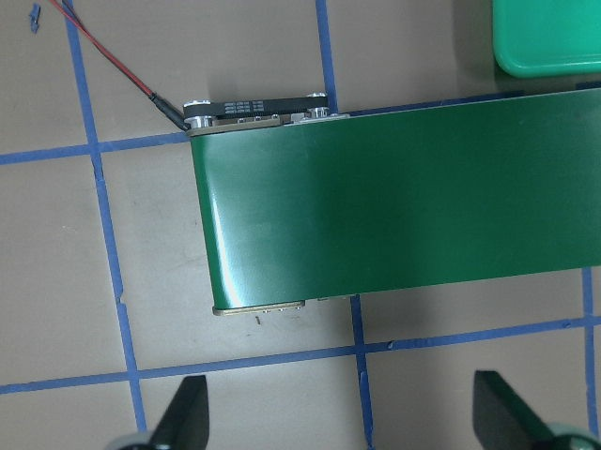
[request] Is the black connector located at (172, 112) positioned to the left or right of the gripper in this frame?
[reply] Left.
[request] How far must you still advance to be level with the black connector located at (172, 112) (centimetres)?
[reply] 27.7 cm.
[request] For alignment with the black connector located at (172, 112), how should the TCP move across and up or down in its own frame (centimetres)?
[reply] Left by 14.1 cm; up by 13.7 cm.
